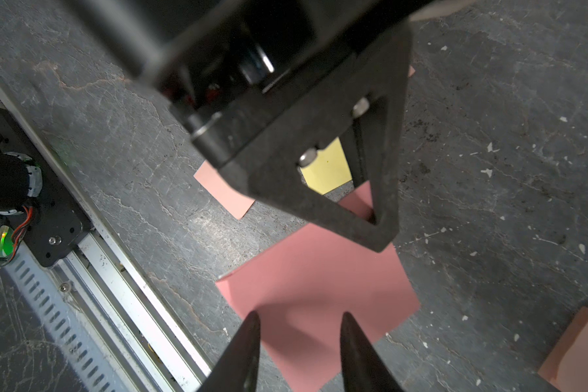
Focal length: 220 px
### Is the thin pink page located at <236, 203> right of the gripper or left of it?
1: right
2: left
2

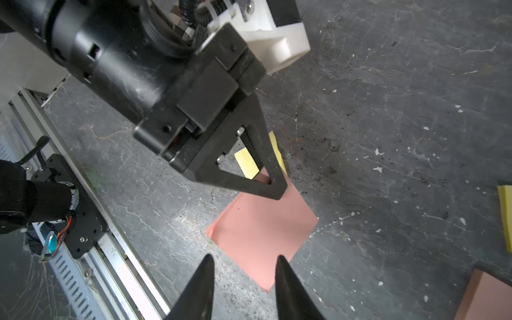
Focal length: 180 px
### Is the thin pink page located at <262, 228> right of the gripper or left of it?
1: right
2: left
1

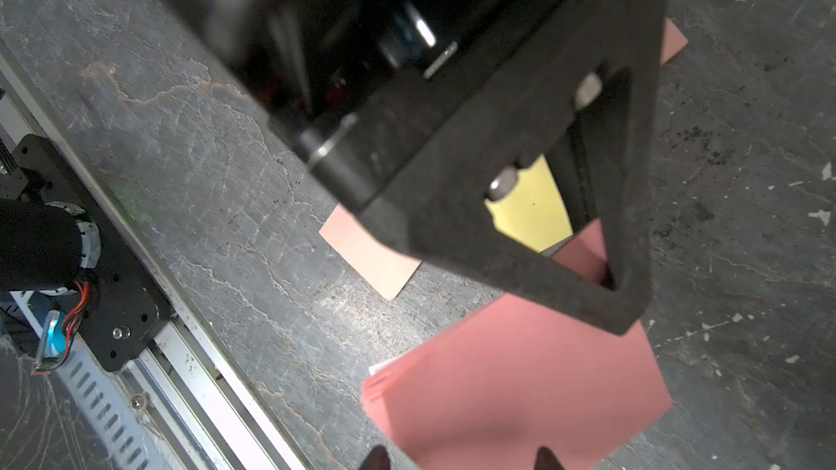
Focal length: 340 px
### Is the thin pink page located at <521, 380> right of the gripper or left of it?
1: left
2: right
2

